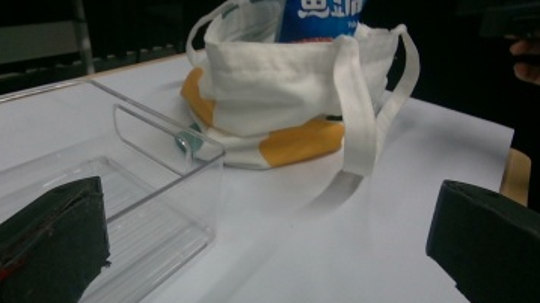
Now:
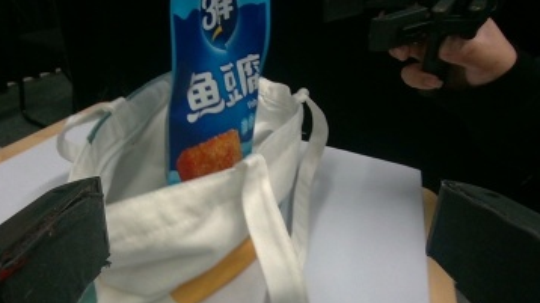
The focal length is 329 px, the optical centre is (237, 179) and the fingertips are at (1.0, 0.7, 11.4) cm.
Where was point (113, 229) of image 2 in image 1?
[235, 62]
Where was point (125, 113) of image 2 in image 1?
[248, 12]
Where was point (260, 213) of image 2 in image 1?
[347, 78]
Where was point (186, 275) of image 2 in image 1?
[278, 123]
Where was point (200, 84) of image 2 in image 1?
out of view
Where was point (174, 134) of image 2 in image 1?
[285, 23]
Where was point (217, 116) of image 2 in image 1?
[321, 21]
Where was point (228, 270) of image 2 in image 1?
[309, 147]
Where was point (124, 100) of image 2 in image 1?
[248, 1]
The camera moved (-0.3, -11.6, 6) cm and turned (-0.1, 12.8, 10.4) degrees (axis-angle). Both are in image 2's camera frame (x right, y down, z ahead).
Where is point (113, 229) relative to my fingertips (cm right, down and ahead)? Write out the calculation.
Same point in image 1: (235, 62)
Lens distortion: small
With the camera's turn undone = (235, 62) rotated by (0.1, -12.8, -10.4) degrees = (138, 67)
Disparity in y = 67 - 229 = -162 px
Pixels from centre = 67 - 179 = -112 px
Depth = (focal length × move down - pixels from centre × move ahead) / disparity = (329 × (-11.6) - (-112) × 6) / (-162) = (-3816.4 - (-672)) / (-162) = -3144.4 / (-162) = 19.4 cm
Right of the camera = (x - centre x) × depth / focal length = (113 - 237) × 19.4 / 329 = -7.3 cm
Down from the camera = (y - centre y) × depth / focal length = (229 - 179) × 19.4 / 329 = 2.9 cm
From the fingertips = (right, down, depth) - fingertips = (-7.3, 2.9, 19.4) - (1.0, 0.7, 11.4) = (-8.3, 2.2, 8.0) cm
Is that point where the fingertips would close? no
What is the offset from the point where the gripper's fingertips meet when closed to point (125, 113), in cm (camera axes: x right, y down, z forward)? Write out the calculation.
Same point in image 1: (248, 12)
Lens distortion: small
With the camera's turn undone = (248, 12) rotated by (0.1, -12.8, -10.4) degrees = (142, 14)
Disparity in y = 14 - 113 = -99 px
Pixels from centre = 14 - 179 = -165 px
Depth = (focal length × move down - pixels from centre × move ahead) / disparity = (329 × (-11.6) - (-165) × 6) / (-99) = (-3816.4 - (-990)) / (-99) = -2826.4 / (-99) = 28.5 cm
Right of the camera = (x - centre x) × depth / focal length = (125 - 237) × 28.5 / 329 = -9.7 cm
Down from the camera = (y - centre y) × depth / focal length = (113 - 179) × 28.5 / 329 = -5.7 cm
From the fingertips = (right, down, depth) - fingertips = (-9.7, -5.7, 28.5) - (1.0, 0.7, 11.4) = (-10.7, -6.4, 17.1) cm
Is that point where the fingertips would close? no
